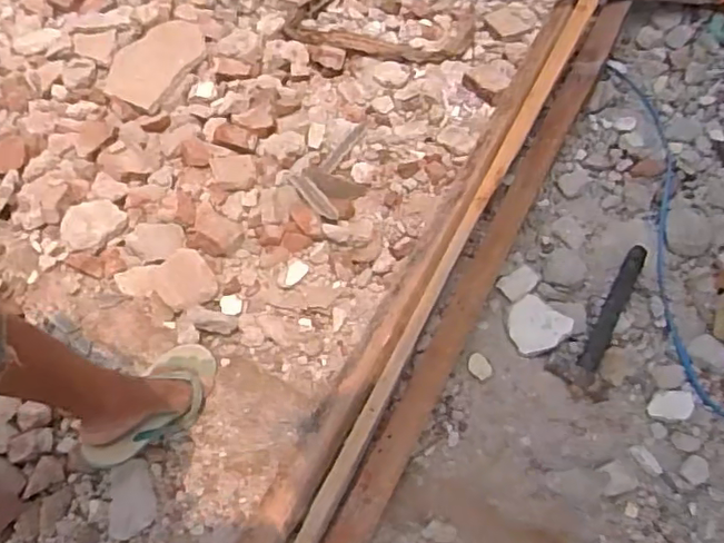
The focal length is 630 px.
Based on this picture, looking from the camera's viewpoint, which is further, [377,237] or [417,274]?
[377,237]

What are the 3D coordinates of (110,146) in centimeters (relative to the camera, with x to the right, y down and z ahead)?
(-56.1, -27.9, 140.6)

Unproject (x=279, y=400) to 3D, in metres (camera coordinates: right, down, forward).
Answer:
(-0.135, 0.210, 1.031)

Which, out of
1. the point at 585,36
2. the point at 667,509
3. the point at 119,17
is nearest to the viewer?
the point at 667,509

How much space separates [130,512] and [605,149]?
107.5 cm

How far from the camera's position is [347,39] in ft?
4.839

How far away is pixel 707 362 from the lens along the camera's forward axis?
3.309 ft

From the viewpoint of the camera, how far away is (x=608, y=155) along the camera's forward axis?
1.242m

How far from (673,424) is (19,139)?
1.430 metres

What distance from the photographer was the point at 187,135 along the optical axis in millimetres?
1394

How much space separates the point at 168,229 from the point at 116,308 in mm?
181

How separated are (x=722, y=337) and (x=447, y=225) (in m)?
0.481

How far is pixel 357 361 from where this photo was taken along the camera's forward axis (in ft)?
3.362

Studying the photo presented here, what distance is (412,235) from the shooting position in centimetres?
120.1

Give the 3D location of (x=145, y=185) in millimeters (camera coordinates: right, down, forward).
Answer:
(-456, -181, 1324)

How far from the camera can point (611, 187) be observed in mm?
1205

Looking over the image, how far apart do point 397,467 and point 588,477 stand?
283mm

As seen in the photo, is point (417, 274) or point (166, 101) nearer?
point (417, 274)

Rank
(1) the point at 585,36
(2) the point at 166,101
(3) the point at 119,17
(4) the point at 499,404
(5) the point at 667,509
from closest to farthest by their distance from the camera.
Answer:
(5) the point at 667,509, (4) the point at 499,404, (1) the point at 585,36, (2) the point at 166,101, (3) the point at 119,17

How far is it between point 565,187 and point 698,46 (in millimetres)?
457

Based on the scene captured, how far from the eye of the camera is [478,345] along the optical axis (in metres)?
1.079

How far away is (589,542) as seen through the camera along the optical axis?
88.7 cm

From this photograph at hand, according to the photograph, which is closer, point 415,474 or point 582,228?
point 415,474
